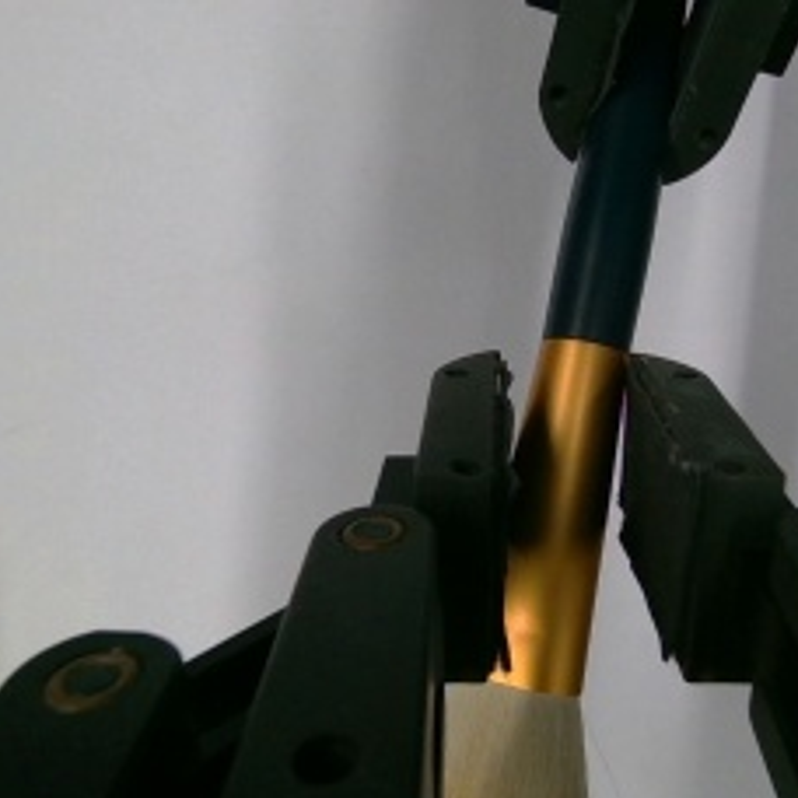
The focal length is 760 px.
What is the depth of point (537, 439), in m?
0.095
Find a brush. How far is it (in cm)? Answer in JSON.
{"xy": [516, 754], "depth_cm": 9.0}
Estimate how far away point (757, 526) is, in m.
0.074
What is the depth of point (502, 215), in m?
0.190
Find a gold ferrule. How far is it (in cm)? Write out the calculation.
Location: (568, 432)
Opposite edges: (533, 687), (580, 340)
Size in pixels = √((580 - 533)² + (687 - 340)²) = 350 px
Actual size ≈ 4.3 cm
Depth = focal length · actual size / size in pixels = 760 · 4.3 / 350 = 9.3 cm
